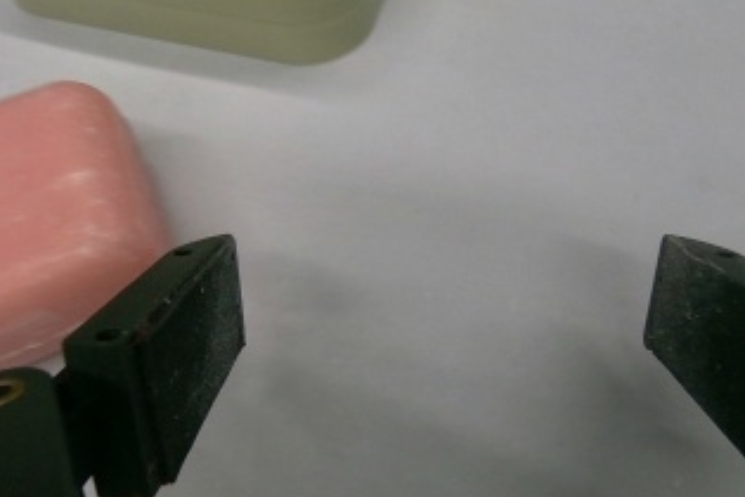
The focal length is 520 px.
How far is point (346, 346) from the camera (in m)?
0.112
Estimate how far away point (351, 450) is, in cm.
10.2
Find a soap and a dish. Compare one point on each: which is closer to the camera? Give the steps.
Soap: pixel (8, 233), depth: about 9.3 cm
Dish: pixel (206, 1), depth: about 13.9 cm
Compare the depths: 9.3 < 13.9
Closer to the camera: soap
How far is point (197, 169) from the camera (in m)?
0.134
